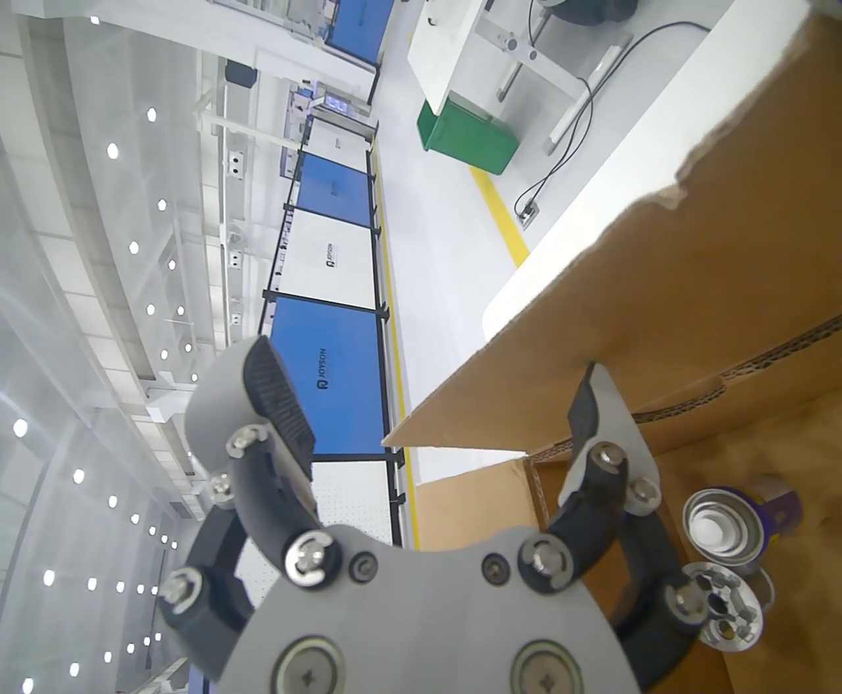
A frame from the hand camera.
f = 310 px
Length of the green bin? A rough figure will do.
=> About 0.6 meters
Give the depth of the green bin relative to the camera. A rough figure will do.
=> About 1.5 meters
